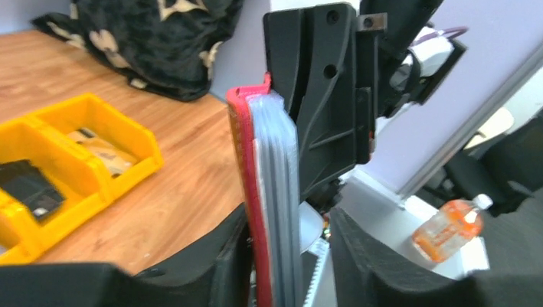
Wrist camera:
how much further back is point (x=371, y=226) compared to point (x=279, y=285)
About 68.4cm further away.
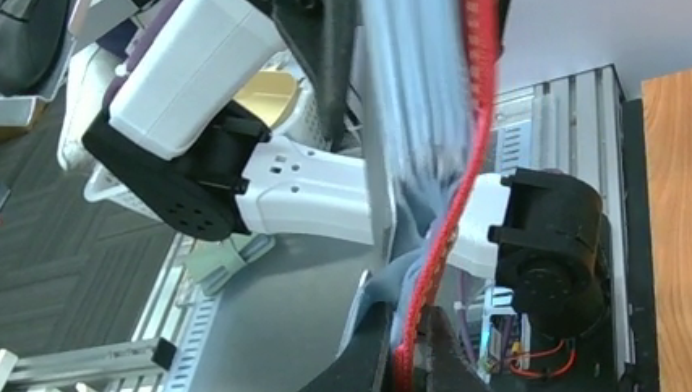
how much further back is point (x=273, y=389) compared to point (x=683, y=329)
About 19.2cm further away.
